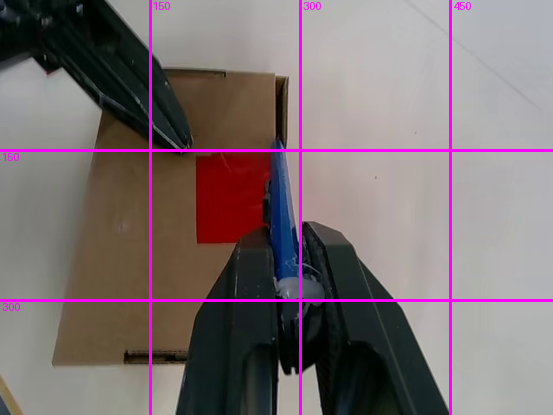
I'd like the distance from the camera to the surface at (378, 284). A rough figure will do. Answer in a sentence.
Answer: The image puts the surface at (378, 284) at a depth of 7 centimeters.
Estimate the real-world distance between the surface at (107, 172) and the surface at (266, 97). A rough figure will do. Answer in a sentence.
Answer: The distance from the surface at (107, 172) to the surface at (266, 97) is 8 centimeters.
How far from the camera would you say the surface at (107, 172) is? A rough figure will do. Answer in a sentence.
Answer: The camera is separated from the surface at (107, 172) by 15 centimeters.
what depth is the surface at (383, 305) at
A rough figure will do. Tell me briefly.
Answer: The surface at (383, 305) is at a depth of 6 centimeters.
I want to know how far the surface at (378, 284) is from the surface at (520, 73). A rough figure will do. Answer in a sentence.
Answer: Measured in 3D, the distance from the surface at (378, 284) to the surface at (520, 73) is 30 centimeters.
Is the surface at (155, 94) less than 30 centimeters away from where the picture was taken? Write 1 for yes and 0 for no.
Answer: 1
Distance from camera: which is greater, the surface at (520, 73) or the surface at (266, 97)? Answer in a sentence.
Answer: Between the surface at (520, 73) and the surface at (266, 97), the object deeper in the scene is the surface at (520, 73).
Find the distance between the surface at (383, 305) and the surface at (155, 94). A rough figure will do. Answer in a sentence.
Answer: The Euclidean distance from the surface at (383, 305) to the surface at (155, 94) measures 13 centimeters.
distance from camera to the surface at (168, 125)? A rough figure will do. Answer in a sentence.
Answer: The range from the camera to the surface at (168, 125) is 15 centimeters.
